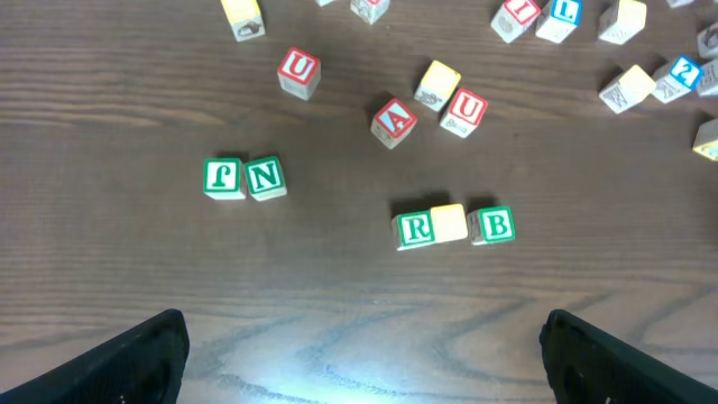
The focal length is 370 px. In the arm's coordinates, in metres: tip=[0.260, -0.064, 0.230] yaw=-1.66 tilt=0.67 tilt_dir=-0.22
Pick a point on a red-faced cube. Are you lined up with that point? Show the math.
Red-faced cube: at (300, 67)
Where the gripper would land if it went straight down: (331, 294)
Gap right in the image ≈ -0.035 m
Gap up in the image ≈ 0.201 m
Image right, in the arm's axes = (cos(yaw), sin(yaw)) = (cos(-1.66), sin(-1.66)) = (-0.089, -0.996)
Image up, in the arm's axes = (-sin(yaw), cos(yaw)) = (0.996, -0.089)
Move = gap right · image right + gap up · image up = -0.035 · (-0.089, -0.996) + 0.201 · (0.996, -0.089) = (0.203, 0.017) m
Goal = tip + move = (0.260, -0.064) + (0.203, 0.017) = (0.463, -0.047) m
Length of the move = √(0.203² + 0.017²) = 0.204 m
Lined up (within 0.02 m)? 0.204 ≥ 0.02, so no
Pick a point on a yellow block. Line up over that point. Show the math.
Yellow block: at (447, 214)
Where the gripper would land if it went straight down: (331, 294)
Gap right in the image ≈ 0.098 m
Gap up in the image ≈ 0.070 m
Image right, in the arm's axes = (cos(yaw), sin(yaw)) = (cos(-1.66), sin(-1.66)) = (-0.089, -0.996)
Image up, in the arm's axes = (-sin(yaw), cos(yaw)) = (0.996, -0.089)
Move = gap right · image right + gap up · image up = 0.098 · (-0.089, -0.996) + 0.070 · (0.996, -0.089) = (0.061, -0.104) m
Goal = tip + move = (0.260, -0.064) + (0.061, -0.104) = (0.321, -0.168) m
Length of the move = √(0.061² + (-0.104)²) = 0.121 m
Lined up to begin with (within 0.02 m)? 0.121 ≥ 0.02, so no
